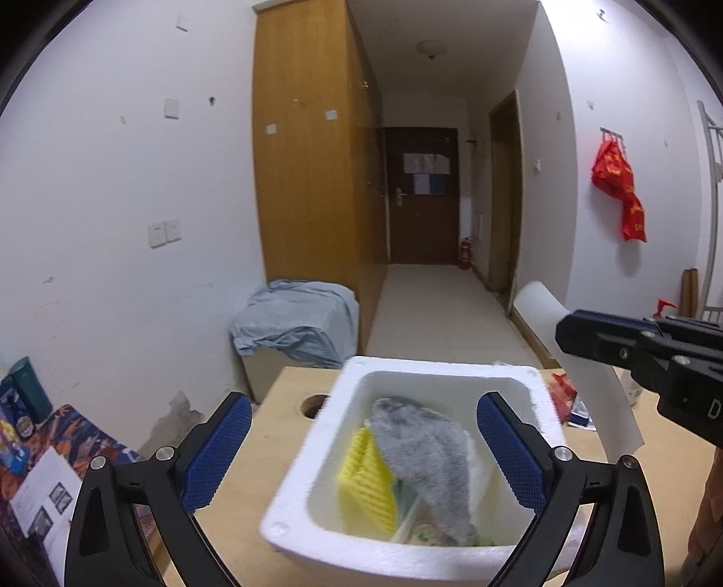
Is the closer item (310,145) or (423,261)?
(310,145)

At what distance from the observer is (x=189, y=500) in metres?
0.06

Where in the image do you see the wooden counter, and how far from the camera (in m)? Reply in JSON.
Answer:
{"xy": [280, 420], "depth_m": 0.392}

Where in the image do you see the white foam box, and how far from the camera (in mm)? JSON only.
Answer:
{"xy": [316, 456], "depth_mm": 154}

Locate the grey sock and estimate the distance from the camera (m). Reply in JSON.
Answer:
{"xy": [425, 456], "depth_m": 0.203}

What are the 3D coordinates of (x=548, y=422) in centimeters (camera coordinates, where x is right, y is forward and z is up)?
(13.1, 15.4, -7.6)

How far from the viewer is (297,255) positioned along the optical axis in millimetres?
1588

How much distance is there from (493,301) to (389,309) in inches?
43.08

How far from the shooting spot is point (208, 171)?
1008mm

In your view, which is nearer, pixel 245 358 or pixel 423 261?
pixel 245 358

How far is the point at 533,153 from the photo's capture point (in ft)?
4.93

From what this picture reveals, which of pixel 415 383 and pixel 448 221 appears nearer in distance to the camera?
pixel 415 383

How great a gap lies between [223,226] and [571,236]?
1.88 meters

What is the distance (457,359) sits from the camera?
5.887 ft

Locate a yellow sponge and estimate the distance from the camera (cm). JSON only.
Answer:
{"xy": [362, 488], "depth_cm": 17.6}

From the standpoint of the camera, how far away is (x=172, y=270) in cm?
88.6

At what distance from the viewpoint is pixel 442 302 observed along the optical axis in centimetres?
268.4

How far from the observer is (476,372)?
21.8 centimetres

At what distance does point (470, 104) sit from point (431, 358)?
11.161 feet

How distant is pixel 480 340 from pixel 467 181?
2575mm

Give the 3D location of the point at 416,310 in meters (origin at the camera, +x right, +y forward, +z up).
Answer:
(0.494, 2.540, 0.033)
